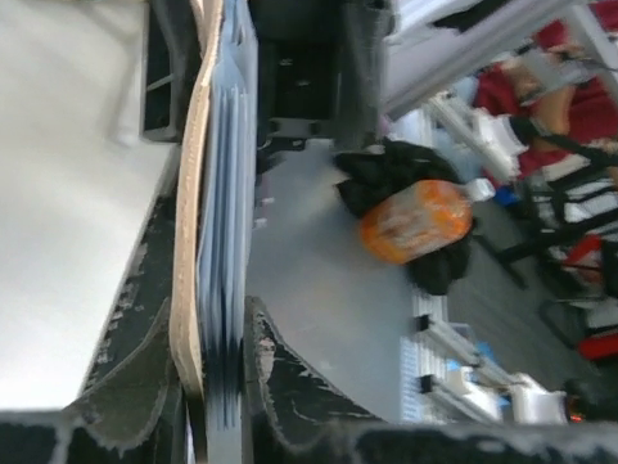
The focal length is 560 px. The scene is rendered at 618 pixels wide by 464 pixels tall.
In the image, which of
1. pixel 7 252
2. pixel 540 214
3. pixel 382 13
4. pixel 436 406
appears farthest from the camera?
pixel 540 214

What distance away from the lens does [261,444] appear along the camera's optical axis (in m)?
0.067

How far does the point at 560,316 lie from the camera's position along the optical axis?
13.614ft

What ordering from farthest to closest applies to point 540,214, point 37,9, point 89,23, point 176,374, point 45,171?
1. point 540,214
2. point 89,23
3. point 37,9
4. point 45,171
5. point 176,374

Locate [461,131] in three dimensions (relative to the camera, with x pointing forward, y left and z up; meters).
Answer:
(1.542, -0.393, 0.263)

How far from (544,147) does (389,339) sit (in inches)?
40.64

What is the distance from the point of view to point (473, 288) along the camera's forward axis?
10.767ft

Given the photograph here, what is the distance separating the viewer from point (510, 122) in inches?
63.90

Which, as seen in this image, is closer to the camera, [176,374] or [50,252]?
[176,374]

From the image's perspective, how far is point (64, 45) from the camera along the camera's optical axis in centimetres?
63.6

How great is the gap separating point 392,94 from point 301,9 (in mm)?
734

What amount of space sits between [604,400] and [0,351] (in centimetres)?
97.8

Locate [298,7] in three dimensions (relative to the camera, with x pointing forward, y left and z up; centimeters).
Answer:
(26.3, 0.6, 10.5)

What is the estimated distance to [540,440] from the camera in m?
0.036

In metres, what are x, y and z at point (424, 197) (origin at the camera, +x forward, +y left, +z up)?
(0.886, -0.172, 0.053)

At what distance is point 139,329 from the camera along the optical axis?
0.550 meters

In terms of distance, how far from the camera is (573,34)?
1.042 meters

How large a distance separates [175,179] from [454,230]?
0.441 metres

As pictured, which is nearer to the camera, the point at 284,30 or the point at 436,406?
the point at 284,30

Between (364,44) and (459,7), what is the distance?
0.286m

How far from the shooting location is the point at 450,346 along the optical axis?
986mm

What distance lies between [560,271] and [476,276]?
4.337 ft

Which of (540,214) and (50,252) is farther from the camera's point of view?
(540,214)
